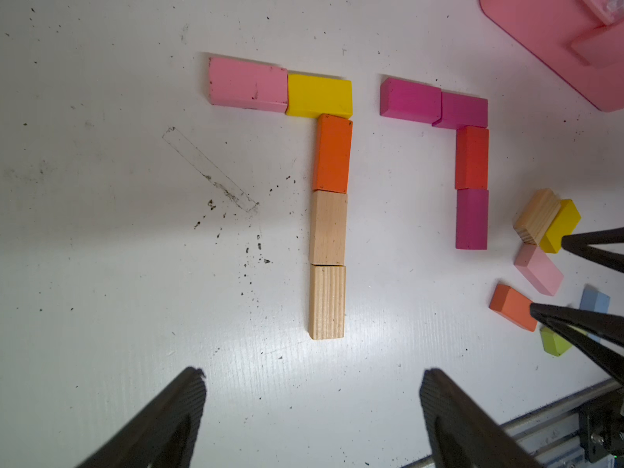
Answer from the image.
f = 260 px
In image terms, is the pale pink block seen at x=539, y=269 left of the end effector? No.
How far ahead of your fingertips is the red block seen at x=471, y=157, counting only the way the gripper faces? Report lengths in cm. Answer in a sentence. The along-axis distance from the fingertips to the red block seen at x=471, y=157 works out to 21.1 cm.
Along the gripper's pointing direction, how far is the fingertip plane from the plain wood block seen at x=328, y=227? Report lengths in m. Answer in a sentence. Moving straight along its axis, the tool tip reaches the level of the plain wood block seen at x=328, y=227 after 0.140 m.
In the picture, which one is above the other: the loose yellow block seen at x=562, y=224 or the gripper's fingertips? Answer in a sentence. In the picture, the loose yellow block seen at x=562, y=224 is above the gripper's fingertips.
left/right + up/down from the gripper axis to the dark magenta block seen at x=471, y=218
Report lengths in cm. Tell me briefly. Shift 16.2 cm right and 2.2 cm down.
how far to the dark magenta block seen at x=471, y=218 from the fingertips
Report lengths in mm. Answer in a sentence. The straight-line distance between the gripper tips and the dark magenta block seen at x=471, y=218 is 247 mm.
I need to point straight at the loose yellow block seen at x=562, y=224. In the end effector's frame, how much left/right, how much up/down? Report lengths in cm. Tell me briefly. Move 29.4 cm right and 4.4 cm down.
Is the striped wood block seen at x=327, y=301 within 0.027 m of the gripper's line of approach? No.
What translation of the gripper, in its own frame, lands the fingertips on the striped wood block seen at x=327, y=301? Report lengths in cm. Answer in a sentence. It's 1.1 cm right, 6.4 cm down and 11.4 cm forward in the gripper's frame.
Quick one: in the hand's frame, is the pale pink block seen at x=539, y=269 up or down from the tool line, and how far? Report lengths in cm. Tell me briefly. It's 8.3 cm down.
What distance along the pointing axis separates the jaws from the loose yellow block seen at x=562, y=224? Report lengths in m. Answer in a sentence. Moving straight along its axis, the tool tip reaches the level of the loose yellow block seen at x=562, y=224 after 0.217 m.
